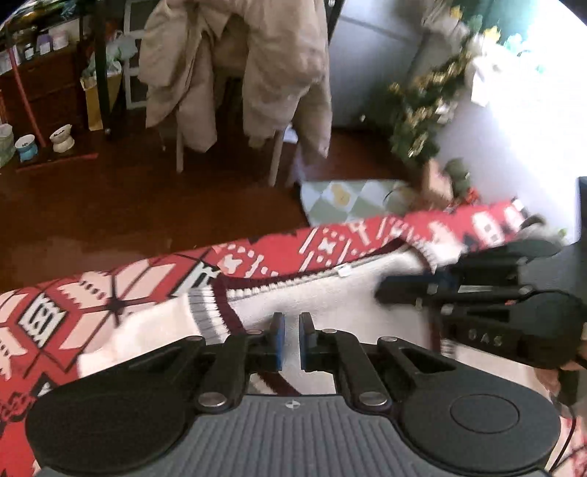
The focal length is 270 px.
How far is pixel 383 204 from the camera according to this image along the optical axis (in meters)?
1.04

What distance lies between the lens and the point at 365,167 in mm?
1230

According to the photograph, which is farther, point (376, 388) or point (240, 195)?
point (240, 195)

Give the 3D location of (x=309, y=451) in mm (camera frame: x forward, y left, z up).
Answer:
(43, -3, -38)

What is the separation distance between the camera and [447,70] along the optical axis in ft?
2.84

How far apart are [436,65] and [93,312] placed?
150.1cm

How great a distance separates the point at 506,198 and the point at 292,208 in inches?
36.63

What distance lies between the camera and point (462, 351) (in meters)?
0.19

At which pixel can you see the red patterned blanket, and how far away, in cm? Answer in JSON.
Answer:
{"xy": [330, 246], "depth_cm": 22.7}

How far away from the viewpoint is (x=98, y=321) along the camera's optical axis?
5.62 inches

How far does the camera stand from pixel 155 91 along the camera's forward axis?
0.59 meters

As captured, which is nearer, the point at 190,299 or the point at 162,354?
the point at 162,354

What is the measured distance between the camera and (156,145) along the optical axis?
3.336ft

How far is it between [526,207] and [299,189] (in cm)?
97.1

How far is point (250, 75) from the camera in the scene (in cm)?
57.8

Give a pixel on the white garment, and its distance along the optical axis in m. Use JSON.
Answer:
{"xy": [323, 293], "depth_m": 0.194}

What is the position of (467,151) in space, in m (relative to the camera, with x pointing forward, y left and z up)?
(1.014, -0.810, 0.487)

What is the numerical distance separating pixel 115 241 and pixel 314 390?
33.17 inches

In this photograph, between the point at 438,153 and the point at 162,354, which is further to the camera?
the point at 438,153
